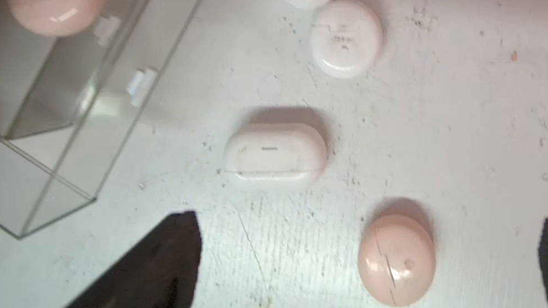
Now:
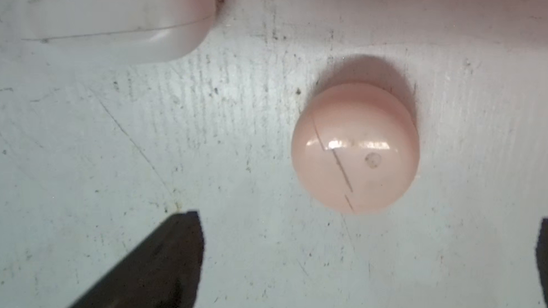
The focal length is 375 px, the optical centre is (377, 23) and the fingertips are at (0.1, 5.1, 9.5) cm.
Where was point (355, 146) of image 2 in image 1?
[399, 253]
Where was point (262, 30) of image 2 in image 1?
[346, 177]
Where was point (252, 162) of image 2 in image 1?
[326, 268]
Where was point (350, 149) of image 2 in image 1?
[396, 255]
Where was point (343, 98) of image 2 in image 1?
[392, 222]
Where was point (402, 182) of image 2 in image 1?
[426, 282]
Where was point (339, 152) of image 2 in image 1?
[389, 256]
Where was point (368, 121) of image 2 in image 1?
[406, 238]
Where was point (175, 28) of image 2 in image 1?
[310, 172]
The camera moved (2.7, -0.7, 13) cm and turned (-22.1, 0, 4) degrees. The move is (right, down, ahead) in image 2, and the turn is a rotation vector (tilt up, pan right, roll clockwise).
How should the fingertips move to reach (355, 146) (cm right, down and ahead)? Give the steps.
In image 1: (399, 253)
Lens distortion: small, but non-square pixels can throw off triangulation
Depth ≈ 13.7 cm
Right of the camera ≈ -0.8 cm
Down from the camera ≈ 4.2 cm
From the fingertips = (right, down, depth) − fingertips = (-0.8, 4.2, 13.7) − (0.1, 5.1, 9.5) = (-0.9, -0.9, 4.2) cm
Between the fingers? no
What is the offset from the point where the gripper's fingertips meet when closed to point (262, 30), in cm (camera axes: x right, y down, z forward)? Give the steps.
In image 1: (346, 177)
Lens distortion: small
Without the rotation = (346, 177) rotated by (22.1, 0, -4) degrees = (353, 26)
Disparity in x = 353 − 262 = 91 px
Pixels from centre = 353 − 377 = -24 px
Depth = (focal length × move right − pixels from centre × move ahead) / disparity = (375 × 2.7 − (-24) × 13) / 91 = (1012.5 − (-312)) / 91 = 1324.5 / 91 = 14.6 cm
Right of the camera = (x − centre x) × depth / focal length = (262 − 377) × 14.6 / 375 = -4.5 cm
Down from the camera = (y − centre y) × depth / focal length = (30 − 23) × 14.6 / 375 = 0.3 cm
From the fingertips = (right, down, depth) − fingertips = (-4.5, 0.3, 14.6) − (0.1, 5.1, 9.5) = (-4.6, -4.8, 5.1) cm
Between the fingers? no
